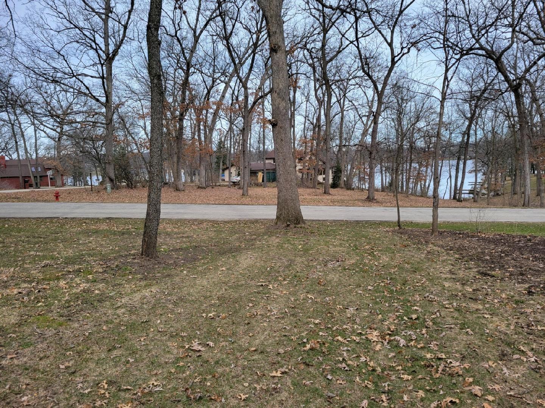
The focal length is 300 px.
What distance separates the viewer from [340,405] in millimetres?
2475

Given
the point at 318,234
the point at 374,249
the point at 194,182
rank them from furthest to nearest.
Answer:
the point at 194,182
the point at 318,234
the point at 374,249

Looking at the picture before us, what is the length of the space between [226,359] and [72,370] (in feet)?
4.65

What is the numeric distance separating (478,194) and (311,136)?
18.4m

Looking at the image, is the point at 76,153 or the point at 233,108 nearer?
the point at 233,108

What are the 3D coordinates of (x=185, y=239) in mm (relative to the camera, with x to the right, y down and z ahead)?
(-2279, 924, 7852)

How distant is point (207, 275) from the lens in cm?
531

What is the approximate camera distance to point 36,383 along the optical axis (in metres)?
2.59

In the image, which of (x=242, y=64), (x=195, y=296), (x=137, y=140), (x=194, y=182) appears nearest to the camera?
(x=195, y=296)

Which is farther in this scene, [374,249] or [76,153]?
[76,153]

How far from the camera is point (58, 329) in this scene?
3432 mm

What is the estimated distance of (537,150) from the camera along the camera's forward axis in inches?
990

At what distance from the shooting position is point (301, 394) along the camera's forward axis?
2604 millimetres

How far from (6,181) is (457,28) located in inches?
2303

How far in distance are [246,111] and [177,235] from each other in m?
14.5

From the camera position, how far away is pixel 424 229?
937 cm

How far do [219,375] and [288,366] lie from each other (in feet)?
2.19

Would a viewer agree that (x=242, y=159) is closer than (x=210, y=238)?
No

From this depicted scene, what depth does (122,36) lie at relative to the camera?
19297 mm

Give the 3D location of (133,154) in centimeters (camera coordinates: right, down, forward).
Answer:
(-1184, -424, 2558)

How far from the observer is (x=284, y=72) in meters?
8.71

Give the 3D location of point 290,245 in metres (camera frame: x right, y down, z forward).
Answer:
(0.43, 1.01, 7.23)

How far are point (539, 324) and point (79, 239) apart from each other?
355 inches
